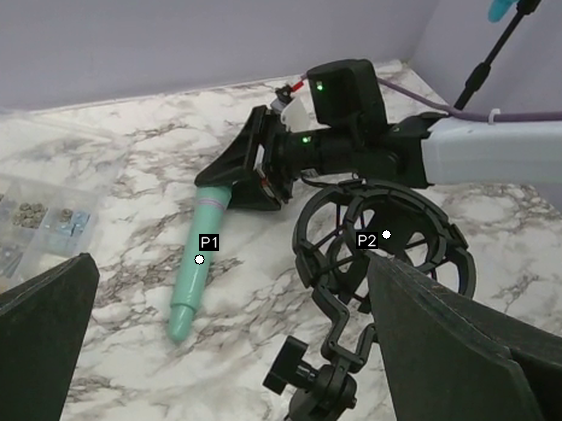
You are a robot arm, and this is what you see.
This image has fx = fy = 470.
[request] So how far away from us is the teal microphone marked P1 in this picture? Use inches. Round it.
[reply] roughly 21 in
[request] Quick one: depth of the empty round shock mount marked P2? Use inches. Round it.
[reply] roughly 10 in
